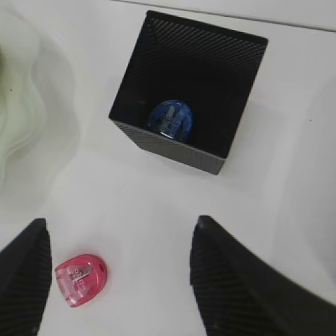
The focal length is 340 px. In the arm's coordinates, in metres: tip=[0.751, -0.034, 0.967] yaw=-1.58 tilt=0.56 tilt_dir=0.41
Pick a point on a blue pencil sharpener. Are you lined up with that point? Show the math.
Blue pencil sharpener: pixel (171, 119)
Where the gripper would land: (165, 200)
Offset right in the picture ≈ 0.007 m
Offset up in the picture ≈ 0.066 m
Picture right, in the arm's axes = (cos(yaw), sin(yaw)) = (cos(-1.58), sin(-1.58)) = (-0.009, -1.000)
Picture up, in the arm's axes = (-sin(yaw), cos(yaw)) = (1.000, -0.009)
Move = offset right * picture right + offset up * picture up = 0.007 * (-0.009, -1.000) + 0.066 * (1.000, -0.009) = (0.066, -0.008) m
Target = tip + move = (0.751, -0.034) + (0.066, -0.008) = (0.817, -0.042) m
Length of the move = sqrt(0.066^2 + (-0.008)^2) = 0.066 m
Lined up (within 0.02 m)? 0.066 >= 0.02, so no
